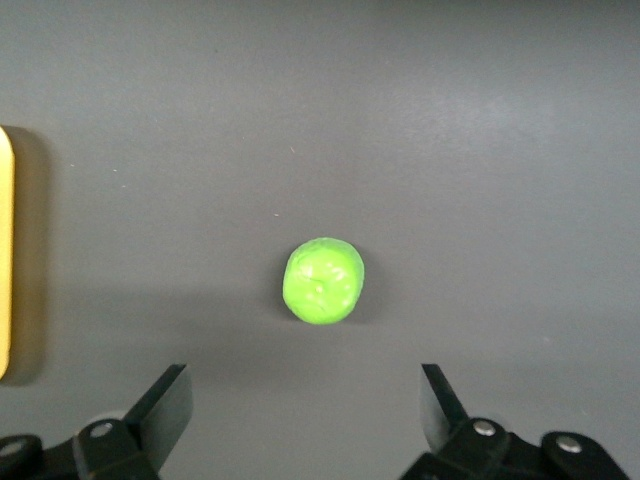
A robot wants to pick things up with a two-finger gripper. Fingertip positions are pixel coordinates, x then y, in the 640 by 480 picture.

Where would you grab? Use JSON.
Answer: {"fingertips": [[274, 273], [371, 285]]}

